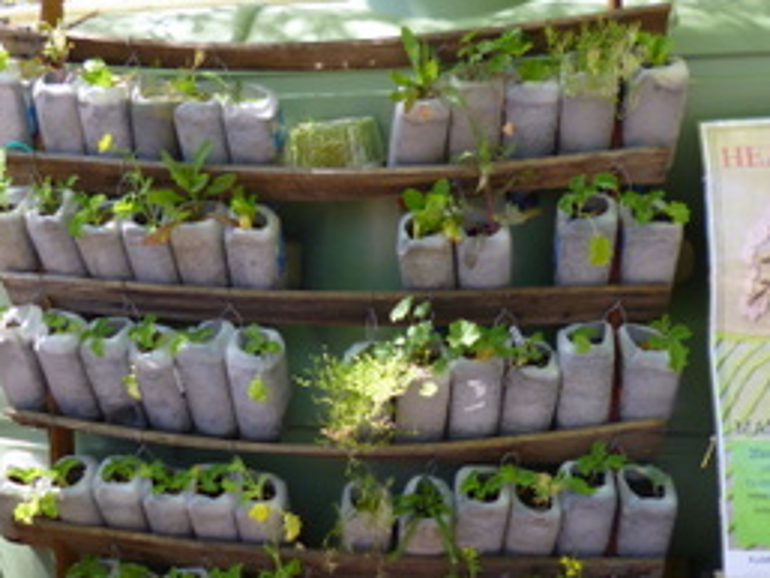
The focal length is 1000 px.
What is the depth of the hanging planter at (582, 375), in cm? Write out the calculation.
Edges: (586, 323), (585, 427)
Physical size ≈ 19.4 cm
Size in the image = √((586 − 585)² + (427 − 323)²) = 104 px
Distance from the camera = focal length × physical size / size in the image = 1000 × 19.4 / 104 = 186.5 cm
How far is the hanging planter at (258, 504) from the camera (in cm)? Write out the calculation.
Edges: (261, 472), (261, 545)
Physical size ≈ 14.8 cm
Size in the image = 545 − 472 = 73 px
Distance from the camera = focal length × physical size / size in the image = 1000 × 14.8 / 73 = 202.7 cm
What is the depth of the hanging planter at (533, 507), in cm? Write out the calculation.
Edges: (540, 472), (530, 555)
Physical size ≈ 16.0 cm
Size in the image = √((540 − 530)² + (555 − 472)²) = 84 px
Distance from the camera = focal length × physical size / size in the image = 1000 × 16.0 / 84 = 190.5 cm
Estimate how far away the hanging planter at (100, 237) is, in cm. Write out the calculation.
Edges: (83, 196), (116, 280)
Physical size ≈ 18.4 cm
Size in the image = √((116 − 83)² + (280 − 196)²) = 90 px
Distance from the camera = focal length × physical size / size in the image = 1000 × 18.4 / 90 = 204.4 cm
